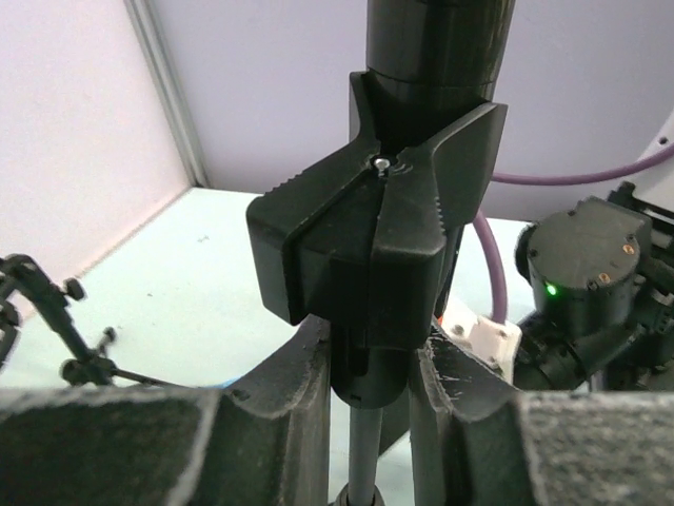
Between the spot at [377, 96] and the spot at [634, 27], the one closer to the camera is the spot at [377, 96].
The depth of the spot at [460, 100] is 11.2 centimetres.
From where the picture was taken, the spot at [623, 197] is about 29.9 centimetres away.
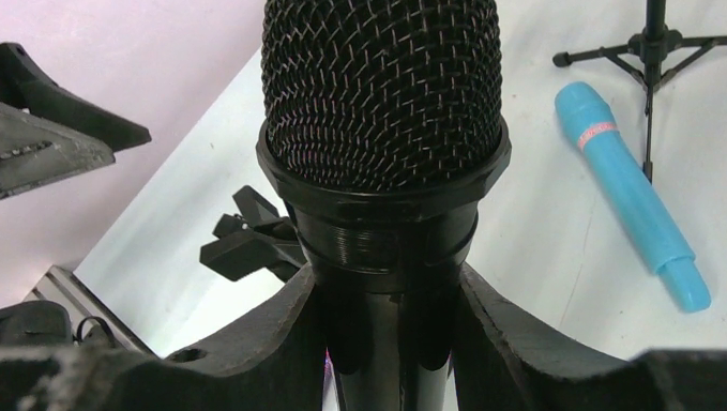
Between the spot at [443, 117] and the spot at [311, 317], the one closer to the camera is the spot at [443, 117].
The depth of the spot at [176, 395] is 4.5 centimetres.
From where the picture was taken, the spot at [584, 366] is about 6.3 centimetres away.
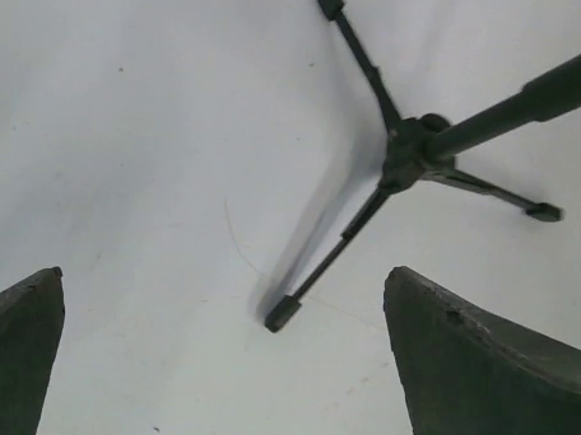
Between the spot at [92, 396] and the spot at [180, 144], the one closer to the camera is the spot at [92, 396].
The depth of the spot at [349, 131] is 34.3 centimetres.
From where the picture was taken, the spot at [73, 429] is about 25.3 centimetres away.
